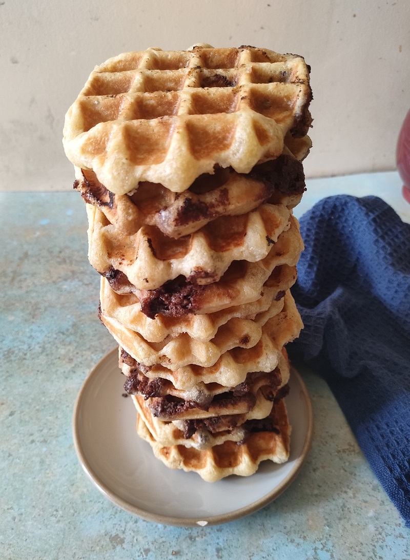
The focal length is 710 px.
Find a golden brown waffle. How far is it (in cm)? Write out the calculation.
Position in the image: (186, 114)
Opposite edges: (63, 139), (310, 90)
Apparent size = √((310 − 63)² + (139 − 90)²) = 252 px
Actual size ≈ 13.0 cm
Distance from the camera = focal length × actual size ÷ apparent size = 710 × 13.0 ÷ 252 = 36.6 cm
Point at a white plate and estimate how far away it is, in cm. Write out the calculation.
Position in the image: (158, 481)
Opposite edges: (74, 437), (289, 482)
Apparent size = √((289 − 74)² + (482 − 437)²) = 220 px
Actual size ≈ 14.3 cm
Distance from the camera = focal length × actual size ÷ apparent size = 710 × 14.3 ÷ 220 = 46.1 cm
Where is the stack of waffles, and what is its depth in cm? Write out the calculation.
Position in the image: (198, 242)
Opposite edges: (181, 51), (215, 477)
Apparent size = √((215 − 181)² + (477 − 51)²) = 427 px
Actual size ≈ 22.8 cm
Distance from the camera = focal length × actual size ÷ apparent size = 710 × 22.8 ÷ 427 = 37.9 cm
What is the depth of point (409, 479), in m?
0.458
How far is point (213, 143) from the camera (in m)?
0.350
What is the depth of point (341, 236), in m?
0.596
